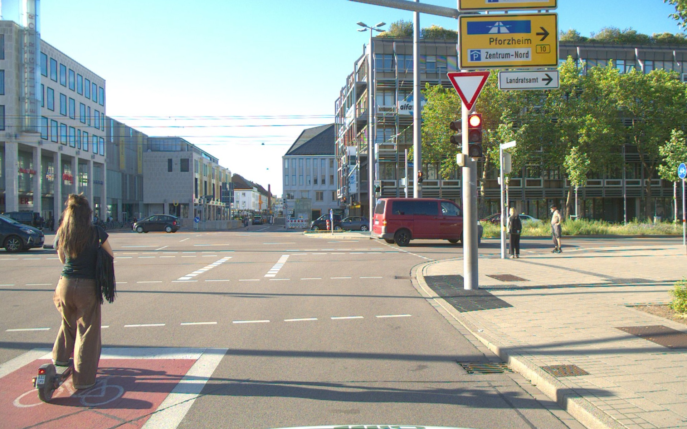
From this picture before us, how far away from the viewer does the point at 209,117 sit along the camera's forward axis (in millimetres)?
33737

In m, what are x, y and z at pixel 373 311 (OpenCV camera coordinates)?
(0.36, 1.47, 8.81)

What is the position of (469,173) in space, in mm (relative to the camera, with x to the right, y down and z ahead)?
(14252, -4182, 68394)

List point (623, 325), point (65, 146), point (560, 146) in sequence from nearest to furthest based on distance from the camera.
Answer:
point (623, 325) < point (560, 146) < point (65, 146)

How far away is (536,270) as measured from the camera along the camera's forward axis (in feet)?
46.6

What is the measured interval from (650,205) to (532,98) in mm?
33154

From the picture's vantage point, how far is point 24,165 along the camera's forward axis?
225 ft

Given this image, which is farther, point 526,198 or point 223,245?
point 526,198

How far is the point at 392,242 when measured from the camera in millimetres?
24260

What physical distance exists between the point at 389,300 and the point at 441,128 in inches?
1987

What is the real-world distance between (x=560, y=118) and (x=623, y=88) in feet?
20.8

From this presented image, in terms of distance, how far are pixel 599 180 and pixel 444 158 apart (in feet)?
64.5

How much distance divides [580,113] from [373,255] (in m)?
48.5

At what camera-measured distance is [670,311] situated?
27.2 ft

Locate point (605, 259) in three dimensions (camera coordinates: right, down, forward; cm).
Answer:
(755, 135, 1704)

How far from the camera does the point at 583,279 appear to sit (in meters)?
12.3

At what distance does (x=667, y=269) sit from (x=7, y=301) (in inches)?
550

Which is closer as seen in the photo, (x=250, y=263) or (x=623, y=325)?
(x=623, y=325)

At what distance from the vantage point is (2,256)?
64.7 feet

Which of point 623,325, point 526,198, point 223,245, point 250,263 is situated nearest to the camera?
point 623,325

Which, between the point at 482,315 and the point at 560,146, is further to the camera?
the point at 560,146

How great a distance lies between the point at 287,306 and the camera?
9190 mm

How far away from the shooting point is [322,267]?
620 inches
